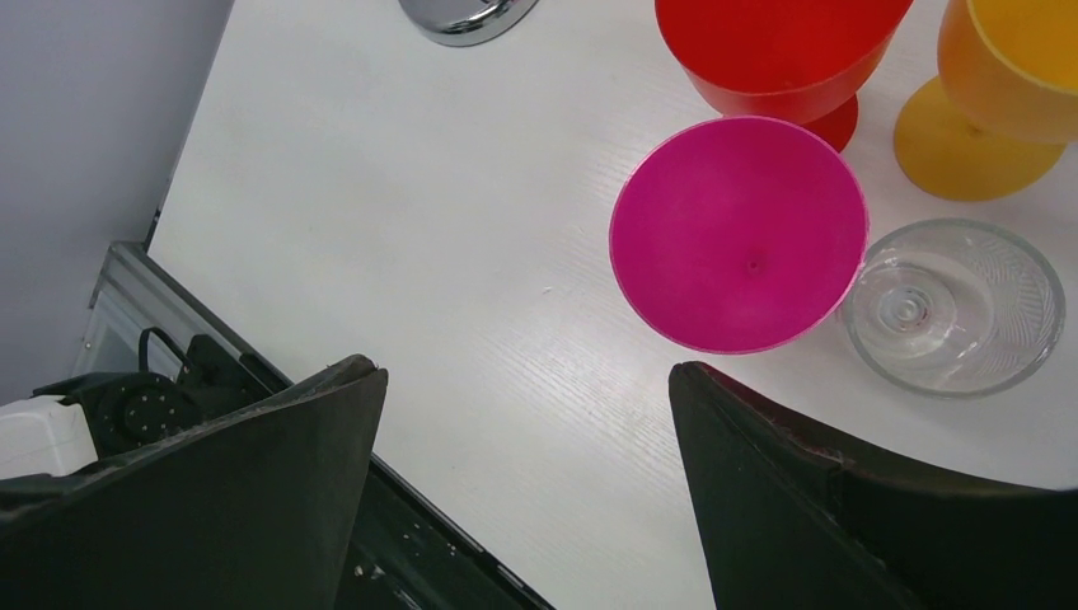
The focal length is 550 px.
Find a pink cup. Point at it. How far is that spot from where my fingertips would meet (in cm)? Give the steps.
Where the fingertips would meet: at (525, 369), depth ≈ 14.9 cm
Pink cup: at (739, 225), depth ≈ 26.5 cm
Forward = object depth - fingertip depth = 26.5 - 14.9 = 11.6 cm
Right of the fingertips ≈ 10.1 cm
Down from the fingertips ≈ -5.5 cm
Total distance = √(forward² + right² + down²) = √(11.6² + 10.1² + (-5.5)²) = 16.3 cm
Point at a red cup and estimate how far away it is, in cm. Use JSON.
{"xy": [779, 57], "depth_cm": 25.9}
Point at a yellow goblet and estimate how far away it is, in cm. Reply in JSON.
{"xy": [985, 127], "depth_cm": 19.9}
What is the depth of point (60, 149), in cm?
54.9
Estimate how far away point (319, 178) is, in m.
0.501
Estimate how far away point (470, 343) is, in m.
0.426
